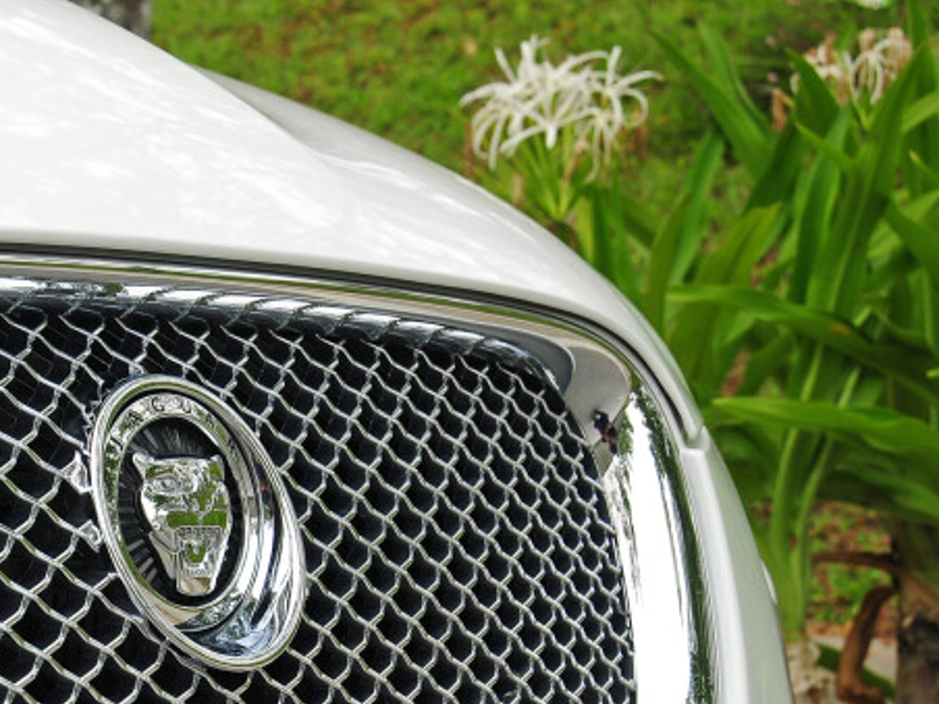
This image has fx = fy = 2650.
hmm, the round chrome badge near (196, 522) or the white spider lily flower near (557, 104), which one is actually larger The white spider lily flower
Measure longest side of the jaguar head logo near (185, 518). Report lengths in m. 0.06 metres
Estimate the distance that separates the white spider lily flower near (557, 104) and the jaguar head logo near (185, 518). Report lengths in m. 1.86 metres
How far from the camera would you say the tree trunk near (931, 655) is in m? 2.17 metres
